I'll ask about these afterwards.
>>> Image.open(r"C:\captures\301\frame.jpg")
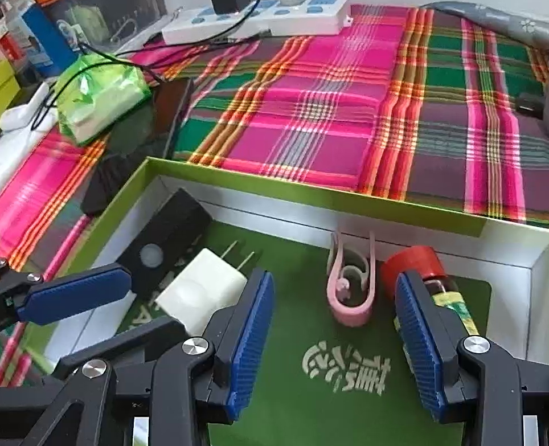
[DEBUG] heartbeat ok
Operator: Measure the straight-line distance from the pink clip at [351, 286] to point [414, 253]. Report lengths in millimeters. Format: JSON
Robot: {"estimate_mm": 32}
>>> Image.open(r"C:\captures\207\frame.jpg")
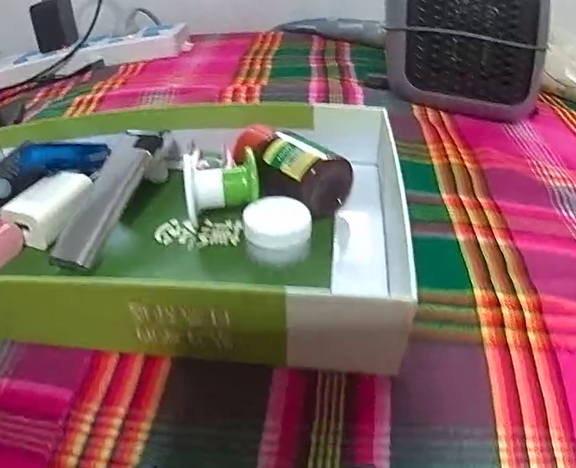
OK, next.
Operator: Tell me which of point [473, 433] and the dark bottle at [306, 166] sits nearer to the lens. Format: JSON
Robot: {"estimate": "point [473, 433]"}
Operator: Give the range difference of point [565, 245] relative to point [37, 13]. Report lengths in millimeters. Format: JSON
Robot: {"estimate_mm": -247}
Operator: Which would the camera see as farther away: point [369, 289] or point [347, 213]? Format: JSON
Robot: {"estimate": "point [347, 213]"}
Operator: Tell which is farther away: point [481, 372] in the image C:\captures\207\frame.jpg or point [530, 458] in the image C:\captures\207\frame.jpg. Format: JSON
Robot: {"estimate": "point [481, 372] in the image C:\\captures\\207\\frame.jpg"}
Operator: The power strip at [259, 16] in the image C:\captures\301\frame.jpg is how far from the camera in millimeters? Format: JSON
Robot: {"estimate_mm": 361}
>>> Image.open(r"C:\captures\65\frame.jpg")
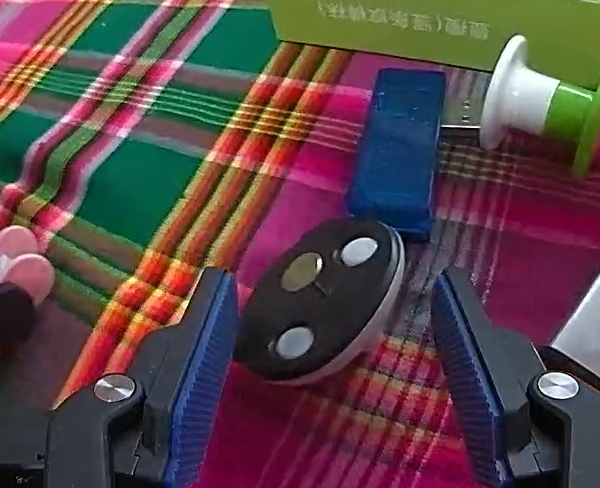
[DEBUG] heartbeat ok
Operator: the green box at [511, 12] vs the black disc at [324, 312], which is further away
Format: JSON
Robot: {"estimate": "green box"}
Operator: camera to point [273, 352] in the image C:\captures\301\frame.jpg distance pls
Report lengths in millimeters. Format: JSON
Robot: {"estimate_mm": 157}
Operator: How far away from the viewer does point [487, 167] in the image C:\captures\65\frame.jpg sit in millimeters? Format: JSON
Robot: {"estimate_mm": 147}
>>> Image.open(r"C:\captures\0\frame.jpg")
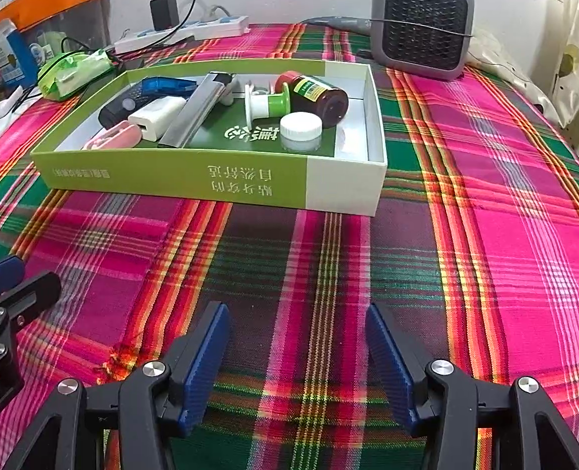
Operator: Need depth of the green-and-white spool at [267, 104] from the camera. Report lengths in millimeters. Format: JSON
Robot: {"estimate_mm": 195}
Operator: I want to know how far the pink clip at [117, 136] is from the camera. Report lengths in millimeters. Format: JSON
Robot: {"estimate_mm": 188}
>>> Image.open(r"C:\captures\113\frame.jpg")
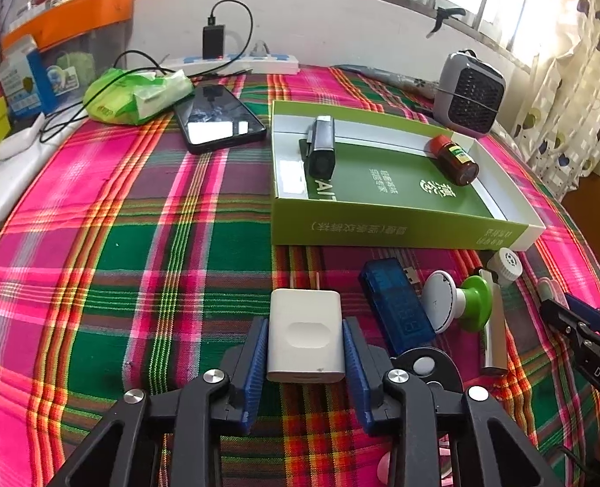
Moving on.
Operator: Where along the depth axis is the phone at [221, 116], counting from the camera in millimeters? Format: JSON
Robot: {"estimate_mm": 242}
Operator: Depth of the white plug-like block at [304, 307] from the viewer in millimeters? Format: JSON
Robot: {"estimate_mm": 109}
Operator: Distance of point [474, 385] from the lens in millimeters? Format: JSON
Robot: {"estimate_mm": 112}
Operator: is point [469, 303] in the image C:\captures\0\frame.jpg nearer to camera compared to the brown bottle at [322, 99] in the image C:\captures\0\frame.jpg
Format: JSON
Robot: {"estimate": true}
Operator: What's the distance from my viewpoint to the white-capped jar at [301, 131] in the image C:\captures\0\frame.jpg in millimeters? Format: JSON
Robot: {"estimate_mm": 178}
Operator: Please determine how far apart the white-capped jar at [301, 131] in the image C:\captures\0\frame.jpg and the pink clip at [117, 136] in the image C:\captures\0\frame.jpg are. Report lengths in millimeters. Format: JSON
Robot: {"estimate_mm": 131}
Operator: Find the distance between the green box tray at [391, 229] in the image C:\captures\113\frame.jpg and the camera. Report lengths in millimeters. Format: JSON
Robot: {"estimate_mm": 152}
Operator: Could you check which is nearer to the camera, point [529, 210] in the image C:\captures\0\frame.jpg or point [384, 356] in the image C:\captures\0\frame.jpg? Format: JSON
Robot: {"estimate": "point [384, 356] in the image C:\\captures\\0\\frame.jpg"}
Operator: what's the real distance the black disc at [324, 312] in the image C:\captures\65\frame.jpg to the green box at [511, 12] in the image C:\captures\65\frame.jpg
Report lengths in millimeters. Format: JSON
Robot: {"estimate_mm": 100}
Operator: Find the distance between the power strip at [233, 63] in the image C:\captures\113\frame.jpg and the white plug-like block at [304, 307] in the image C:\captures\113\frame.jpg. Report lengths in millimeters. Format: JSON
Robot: {"estimate_mm": 437}
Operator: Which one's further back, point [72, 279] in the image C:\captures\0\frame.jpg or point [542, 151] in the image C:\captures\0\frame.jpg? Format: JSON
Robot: {"estimate": "point [542, 151] in the image C:\\captures\\0\\frame.jpg"}
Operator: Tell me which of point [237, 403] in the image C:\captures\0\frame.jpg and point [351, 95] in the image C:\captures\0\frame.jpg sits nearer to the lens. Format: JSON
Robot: {"estimate": "point [237, 403] in the image C:\\captures\\0\\frame.jpg"}
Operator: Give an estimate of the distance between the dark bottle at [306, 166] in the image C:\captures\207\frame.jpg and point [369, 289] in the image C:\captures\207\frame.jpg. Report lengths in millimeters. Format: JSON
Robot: {"estimate_mm": 58}
